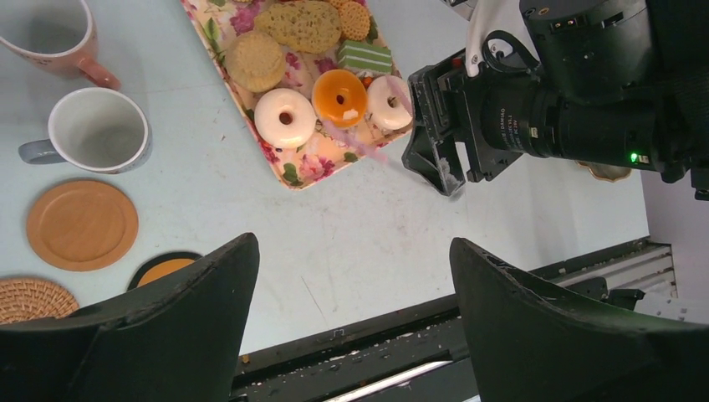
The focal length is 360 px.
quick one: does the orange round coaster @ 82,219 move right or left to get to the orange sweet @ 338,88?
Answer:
right
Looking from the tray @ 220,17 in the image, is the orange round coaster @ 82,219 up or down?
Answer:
down
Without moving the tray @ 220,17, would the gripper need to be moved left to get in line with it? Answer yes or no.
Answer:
yes
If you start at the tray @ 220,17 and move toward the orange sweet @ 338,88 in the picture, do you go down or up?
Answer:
down
